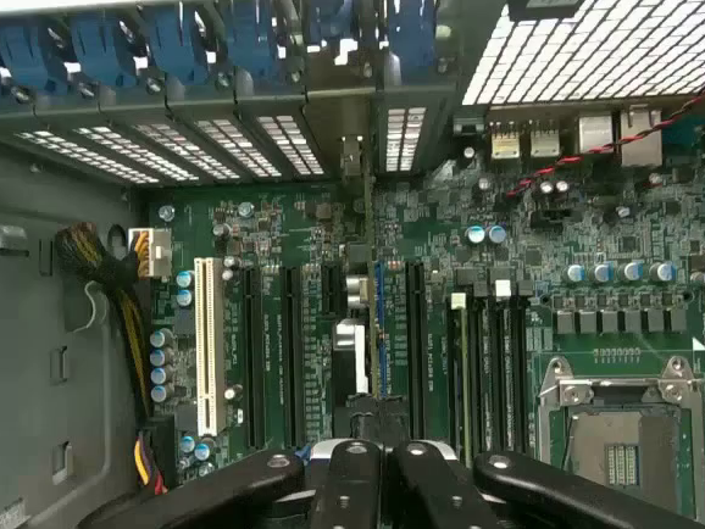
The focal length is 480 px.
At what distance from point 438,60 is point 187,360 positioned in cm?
18.8

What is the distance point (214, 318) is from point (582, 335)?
0.178m

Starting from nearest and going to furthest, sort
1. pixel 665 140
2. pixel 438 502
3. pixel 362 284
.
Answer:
pixel 438 502, pixel 362 284, pixel 665 140

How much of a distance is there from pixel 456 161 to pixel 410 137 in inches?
2.66

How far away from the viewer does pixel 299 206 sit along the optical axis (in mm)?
243

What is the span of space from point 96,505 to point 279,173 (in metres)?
0.168

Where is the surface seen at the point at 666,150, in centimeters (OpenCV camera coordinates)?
(15.1, -5.5, 23.0)

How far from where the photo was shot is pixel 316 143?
0.180m

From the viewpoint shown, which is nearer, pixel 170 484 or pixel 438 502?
pixel 438 502

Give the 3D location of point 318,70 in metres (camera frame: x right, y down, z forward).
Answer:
(-0.009, -0.054, 0.134)

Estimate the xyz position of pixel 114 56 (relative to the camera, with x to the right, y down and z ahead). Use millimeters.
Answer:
(-63, -55, 125)

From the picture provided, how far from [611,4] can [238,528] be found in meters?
0.156

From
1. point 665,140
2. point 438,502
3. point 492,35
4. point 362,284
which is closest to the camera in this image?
point 438,502

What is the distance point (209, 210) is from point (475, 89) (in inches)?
5.54

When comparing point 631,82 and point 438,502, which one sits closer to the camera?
point 438,502

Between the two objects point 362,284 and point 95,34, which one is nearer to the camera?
point 95,34

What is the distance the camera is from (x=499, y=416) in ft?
0.757

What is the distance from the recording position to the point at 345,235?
0.241 m

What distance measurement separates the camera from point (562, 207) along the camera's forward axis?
234 mm

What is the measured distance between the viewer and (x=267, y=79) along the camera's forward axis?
134mm

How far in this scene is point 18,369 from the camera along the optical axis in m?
0.167

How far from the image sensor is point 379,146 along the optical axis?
0.615ft

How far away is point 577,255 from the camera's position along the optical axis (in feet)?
0.763
